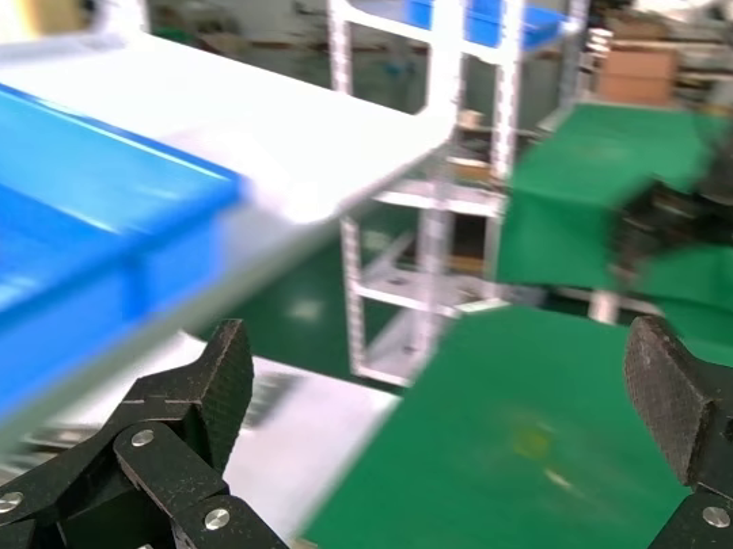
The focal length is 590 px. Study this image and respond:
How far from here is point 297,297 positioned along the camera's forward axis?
272.9 centimetres

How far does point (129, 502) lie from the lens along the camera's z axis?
10.1 cm

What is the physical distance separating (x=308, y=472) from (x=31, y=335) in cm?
55.0

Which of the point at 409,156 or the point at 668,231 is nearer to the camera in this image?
the point at 668,231

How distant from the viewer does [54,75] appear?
2.237 feet

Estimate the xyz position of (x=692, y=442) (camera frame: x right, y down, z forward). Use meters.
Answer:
(0.067, 0.034, 0.116)

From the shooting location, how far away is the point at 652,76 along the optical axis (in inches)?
135.52

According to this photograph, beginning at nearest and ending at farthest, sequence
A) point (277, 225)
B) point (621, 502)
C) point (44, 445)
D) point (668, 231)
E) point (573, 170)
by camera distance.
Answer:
point (668, 231), point (277, 225), point (621, 502), point (44, 445), point (573, 170)

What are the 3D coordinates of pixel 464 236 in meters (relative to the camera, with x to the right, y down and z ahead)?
(0.378, -0.144, 2.252)

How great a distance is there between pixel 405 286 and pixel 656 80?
2391 millimetres

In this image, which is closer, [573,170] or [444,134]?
[444,134]

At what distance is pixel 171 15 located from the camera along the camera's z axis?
5459 millimetres

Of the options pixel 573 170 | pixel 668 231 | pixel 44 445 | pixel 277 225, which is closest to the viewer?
pixel 668 231

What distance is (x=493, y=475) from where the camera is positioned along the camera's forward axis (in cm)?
59.3

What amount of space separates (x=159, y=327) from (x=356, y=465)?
336mm

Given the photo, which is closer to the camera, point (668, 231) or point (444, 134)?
point (668, 231)

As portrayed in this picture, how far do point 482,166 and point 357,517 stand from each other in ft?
4.846

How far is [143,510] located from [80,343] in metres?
0.204

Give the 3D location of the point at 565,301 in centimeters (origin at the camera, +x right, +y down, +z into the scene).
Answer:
(75.2, 10.3, 219.4)

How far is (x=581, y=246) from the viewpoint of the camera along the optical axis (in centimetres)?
151.0

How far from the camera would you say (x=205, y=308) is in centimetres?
35.1

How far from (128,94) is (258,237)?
0.366 m

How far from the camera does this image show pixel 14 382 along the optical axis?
257mm
